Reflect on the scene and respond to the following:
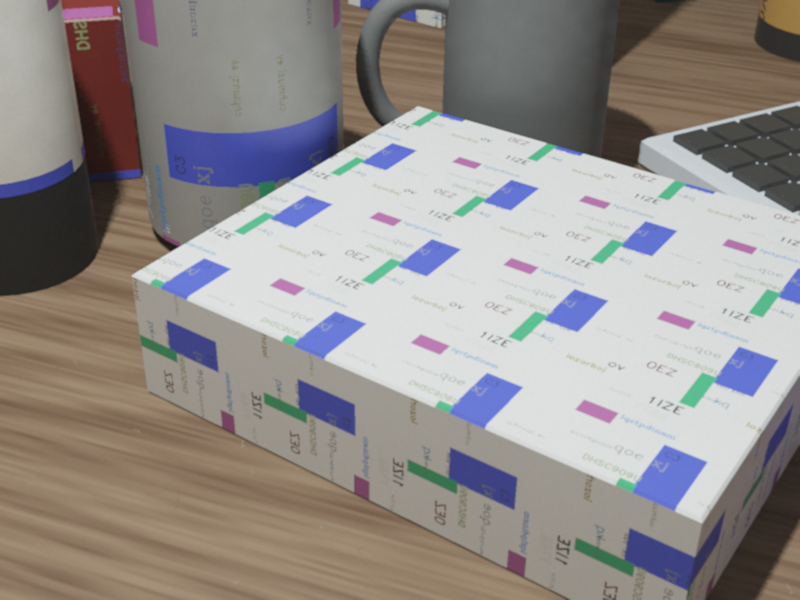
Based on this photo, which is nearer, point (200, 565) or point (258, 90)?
point (200, 565)

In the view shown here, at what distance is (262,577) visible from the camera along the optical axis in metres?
0.301

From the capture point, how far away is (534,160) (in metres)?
0.410

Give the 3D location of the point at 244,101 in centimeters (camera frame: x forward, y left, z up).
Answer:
(39.4, 5.4, 6.9)

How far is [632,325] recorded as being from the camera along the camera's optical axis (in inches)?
12.69

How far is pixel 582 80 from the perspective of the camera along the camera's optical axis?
1.455 ft

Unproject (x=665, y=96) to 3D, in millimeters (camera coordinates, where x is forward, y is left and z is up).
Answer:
(575, -135, 103)

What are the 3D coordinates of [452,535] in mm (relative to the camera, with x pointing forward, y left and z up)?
(311, -14, -65)

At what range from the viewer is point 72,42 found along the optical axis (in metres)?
0.455

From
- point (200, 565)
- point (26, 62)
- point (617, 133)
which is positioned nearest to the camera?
point (200, 565)

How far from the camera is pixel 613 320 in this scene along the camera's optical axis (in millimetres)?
324

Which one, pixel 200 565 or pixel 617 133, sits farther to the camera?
pixel 617 133

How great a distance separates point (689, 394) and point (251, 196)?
187 mm

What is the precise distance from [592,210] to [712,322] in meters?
0.071

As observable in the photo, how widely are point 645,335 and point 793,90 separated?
1.050ft

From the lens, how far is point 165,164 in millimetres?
416

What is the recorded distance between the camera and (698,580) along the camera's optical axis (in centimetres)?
27.7

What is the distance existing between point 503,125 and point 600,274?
0.124 meters

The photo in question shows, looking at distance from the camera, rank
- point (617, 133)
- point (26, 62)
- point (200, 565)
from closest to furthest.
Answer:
point (200, 565)
point (26, 62)
point (617, 133)

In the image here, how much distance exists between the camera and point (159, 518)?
31.9 cm

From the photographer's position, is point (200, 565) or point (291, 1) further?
point (291, 1)

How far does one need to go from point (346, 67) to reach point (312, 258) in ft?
0.904

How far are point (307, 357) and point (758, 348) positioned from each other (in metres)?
0.125
